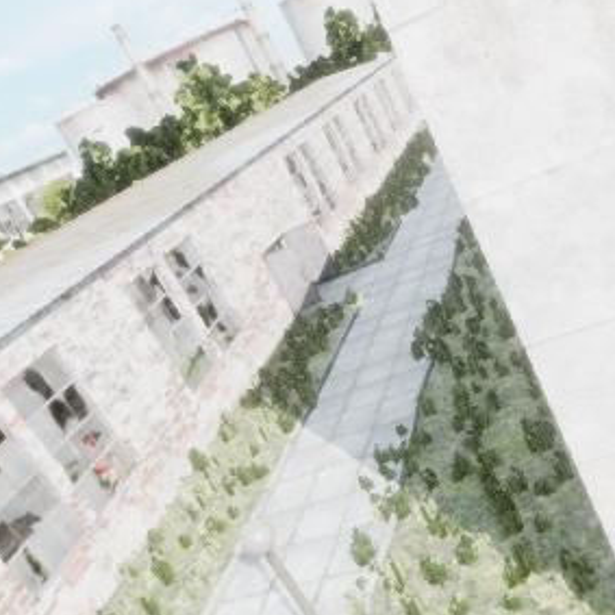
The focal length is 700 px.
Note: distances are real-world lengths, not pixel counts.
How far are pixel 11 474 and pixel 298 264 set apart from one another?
36.0 feet

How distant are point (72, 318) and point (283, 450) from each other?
5167 mm

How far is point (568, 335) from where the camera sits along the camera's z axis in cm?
559

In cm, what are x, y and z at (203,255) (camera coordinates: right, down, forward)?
(-279, -144, 2030)

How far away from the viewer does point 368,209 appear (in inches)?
1294

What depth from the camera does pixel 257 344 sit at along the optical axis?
21126 mm

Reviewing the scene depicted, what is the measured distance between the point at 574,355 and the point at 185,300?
14.2m

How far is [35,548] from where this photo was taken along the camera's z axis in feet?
46.7

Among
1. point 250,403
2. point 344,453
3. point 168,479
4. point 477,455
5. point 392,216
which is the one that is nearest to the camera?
point 477,455

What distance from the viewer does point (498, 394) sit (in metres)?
12.9

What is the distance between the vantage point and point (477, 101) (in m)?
5.01

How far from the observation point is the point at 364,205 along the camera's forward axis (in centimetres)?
3366

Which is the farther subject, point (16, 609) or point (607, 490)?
point (16, 609)

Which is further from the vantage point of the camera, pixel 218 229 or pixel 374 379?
pixel 218 229

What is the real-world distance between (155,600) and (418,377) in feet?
22.2

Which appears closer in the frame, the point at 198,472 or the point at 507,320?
the point at 507,320

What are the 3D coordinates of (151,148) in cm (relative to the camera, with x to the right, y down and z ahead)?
(-1097, -1151, 5328)

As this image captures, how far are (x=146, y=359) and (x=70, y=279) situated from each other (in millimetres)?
2422

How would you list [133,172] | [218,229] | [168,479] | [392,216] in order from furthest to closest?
[133,172], [392,216], [218,229], [168,479]

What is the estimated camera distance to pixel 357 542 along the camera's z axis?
35.4 feet

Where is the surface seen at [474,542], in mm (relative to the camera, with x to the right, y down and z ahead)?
(2384, 3309, 9472)

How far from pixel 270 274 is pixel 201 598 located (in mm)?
12705

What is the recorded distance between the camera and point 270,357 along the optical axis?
69.6ft
